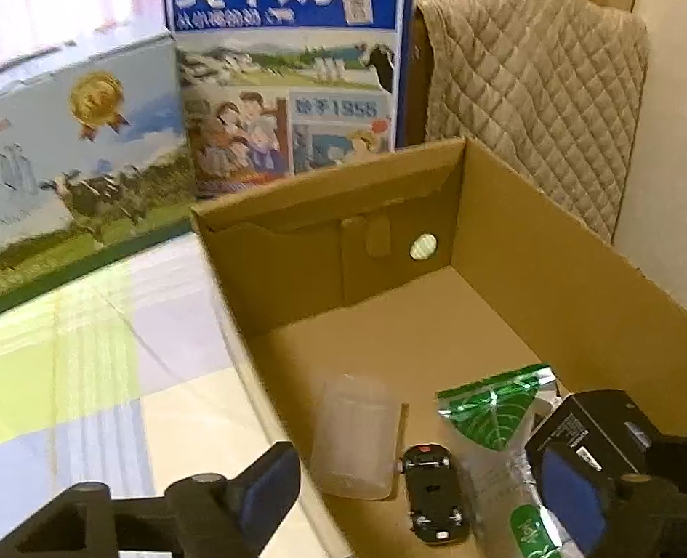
Input: Order the surface at [332, 268] and the surface at [590, 12] by distance to the camera: which is closest?
A: the surface at [332, 268] B: the surface at [590, 12]
Output: A
Input: From the camera, how far is the surface at [579, 424]?
A: 33 millimeters B: 65 millimeters C: 130 millimeters D: 258 millimeters
Output: D
Input: What's farther from the viewpoint: the surface at [46, 155] or the surface at [608, 305]?
A: the surface at [46, 155] B: the surface at [608, 305]
Output: A
